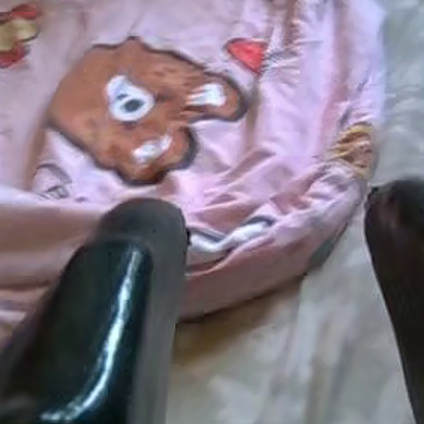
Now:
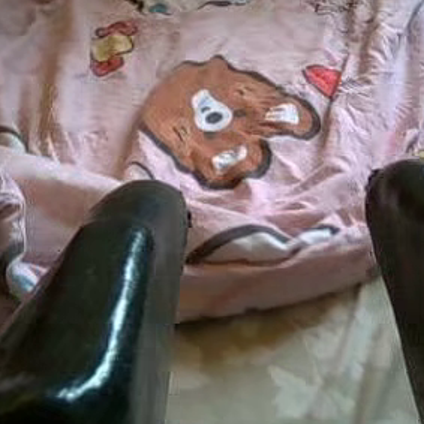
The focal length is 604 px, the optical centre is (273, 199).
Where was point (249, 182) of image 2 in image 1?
[175, 174]
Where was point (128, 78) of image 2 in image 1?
[33, 68]
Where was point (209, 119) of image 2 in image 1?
[126, 107]
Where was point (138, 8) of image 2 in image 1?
out of view
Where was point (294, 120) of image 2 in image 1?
[219, 101]
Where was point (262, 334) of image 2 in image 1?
[201, 343]
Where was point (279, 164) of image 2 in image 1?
[206, 151]
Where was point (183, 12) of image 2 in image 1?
out of view
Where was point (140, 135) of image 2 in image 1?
[49, 133]
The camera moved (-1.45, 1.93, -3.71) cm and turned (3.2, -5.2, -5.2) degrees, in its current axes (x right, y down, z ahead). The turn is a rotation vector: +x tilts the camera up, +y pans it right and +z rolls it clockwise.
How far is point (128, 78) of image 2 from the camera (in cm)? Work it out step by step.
In image 1: (33, 68)
Lens distortion: small
Corrected for the turn = (33, 68) rotated by (-3.2, 5.2, 5.2) degrees = (107, 88)
Disparity in x = 107 - 128 = -21 px
Pixels from centre = 107 - 273 = -166 px
Depth = (focal length · move right - pixels from centre · move ahead) / disparity = (604 · (-1.45) - (-166) · (-3.71)) / (-21) = (-875.8 - 615.86) / (-21) = -1491.66 / (-21) = 71.0 cm
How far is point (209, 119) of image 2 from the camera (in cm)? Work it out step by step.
In image 1: (126, 107)
Lens distortion: small
Corrected for the turn = (126, 107) rotated by (-3.2, 5.2, 5.2) degrees = (191, 132)
Disparity in x = 191 - 209 = -18 px
Pixels from centre = 191 - 273 = -82 px
Depth = (focal length · move right - pixels from centre · move ahead) / disparity = (604 · (-1.45) - (-82) · (-3.71)) / (-18) = (-875.8 - 304.22) / (-18) = -1180.02 / (-18) = 65.6 cm
